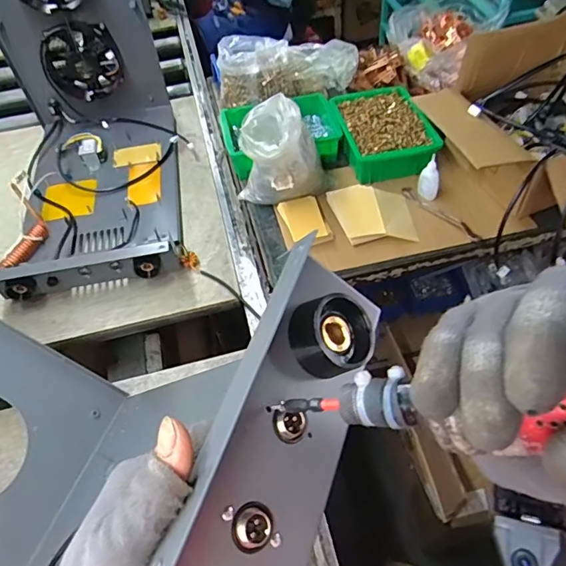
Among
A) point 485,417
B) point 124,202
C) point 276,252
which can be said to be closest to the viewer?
point 485,417

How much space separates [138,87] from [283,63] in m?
0.361

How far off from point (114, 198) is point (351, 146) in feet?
1.691

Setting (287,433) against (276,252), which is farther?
(276,252)

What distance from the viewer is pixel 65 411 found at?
27.61 inches

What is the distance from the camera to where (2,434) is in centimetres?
72.9

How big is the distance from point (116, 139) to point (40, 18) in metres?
0.280

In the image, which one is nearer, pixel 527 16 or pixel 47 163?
pixel 47 163

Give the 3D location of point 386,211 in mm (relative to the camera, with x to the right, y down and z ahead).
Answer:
(204, -141, 932)

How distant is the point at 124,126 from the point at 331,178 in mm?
552

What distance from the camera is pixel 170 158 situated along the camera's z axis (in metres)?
1.103

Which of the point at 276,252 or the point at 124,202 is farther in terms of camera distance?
the point at 124,202

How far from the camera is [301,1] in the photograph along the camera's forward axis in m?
1.769

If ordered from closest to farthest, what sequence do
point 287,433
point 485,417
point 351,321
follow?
point 485,417 < point 287,433 < point 351,321

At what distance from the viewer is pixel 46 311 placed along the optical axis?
2.876ft

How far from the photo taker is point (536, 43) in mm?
934

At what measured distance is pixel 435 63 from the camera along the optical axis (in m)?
1.130

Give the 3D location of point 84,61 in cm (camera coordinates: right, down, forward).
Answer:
(-44.3, -49.5, 105.9)

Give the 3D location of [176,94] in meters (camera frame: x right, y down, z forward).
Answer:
(-0.302, -0.537, 1.349)

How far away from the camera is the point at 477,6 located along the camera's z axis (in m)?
1.347

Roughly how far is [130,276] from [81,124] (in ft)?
1.744

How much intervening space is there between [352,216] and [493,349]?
30.40 inches

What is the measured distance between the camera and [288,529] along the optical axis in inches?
9.36
